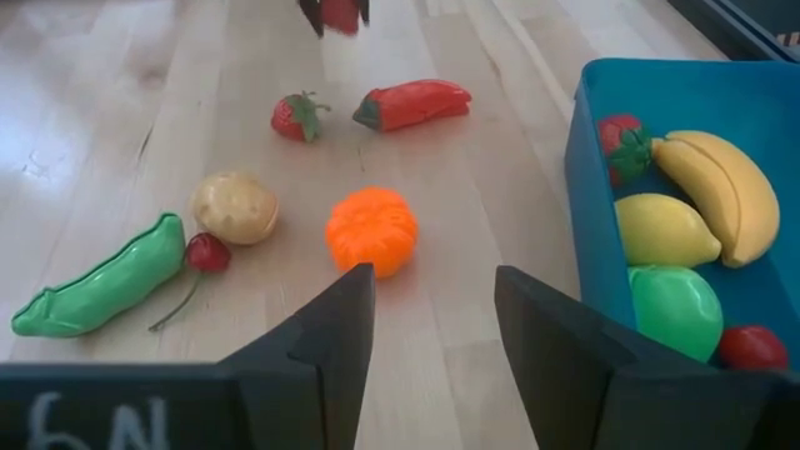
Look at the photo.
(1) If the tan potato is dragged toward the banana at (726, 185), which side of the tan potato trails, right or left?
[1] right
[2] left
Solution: 2
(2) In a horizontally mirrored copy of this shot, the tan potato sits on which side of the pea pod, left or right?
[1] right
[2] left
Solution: 2
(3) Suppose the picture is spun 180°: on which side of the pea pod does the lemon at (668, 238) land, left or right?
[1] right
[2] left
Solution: 2
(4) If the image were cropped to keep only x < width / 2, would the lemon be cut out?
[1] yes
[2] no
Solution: 1
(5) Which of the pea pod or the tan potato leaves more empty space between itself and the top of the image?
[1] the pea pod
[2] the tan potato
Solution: 1
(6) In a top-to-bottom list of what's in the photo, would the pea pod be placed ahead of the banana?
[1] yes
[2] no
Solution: 2
